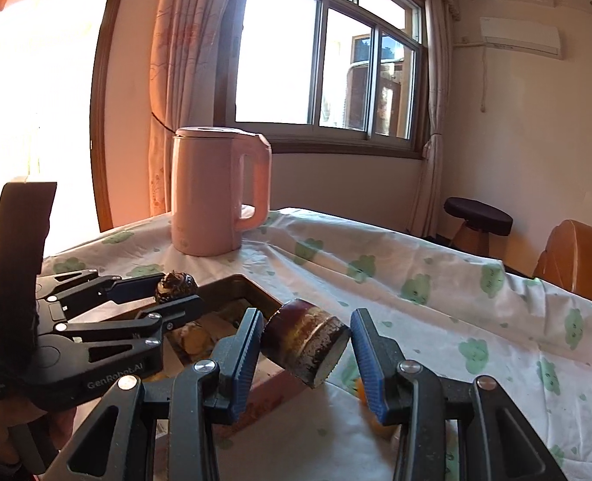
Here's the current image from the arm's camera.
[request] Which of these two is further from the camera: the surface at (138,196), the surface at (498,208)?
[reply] the surface at (498,208)
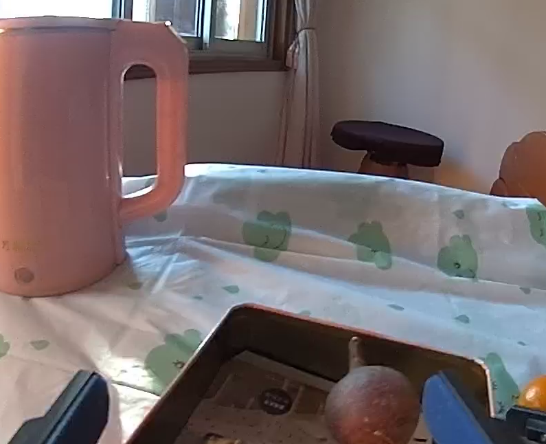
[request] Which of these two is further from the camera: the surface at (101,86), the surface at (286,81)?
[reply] the surface at (286,81)
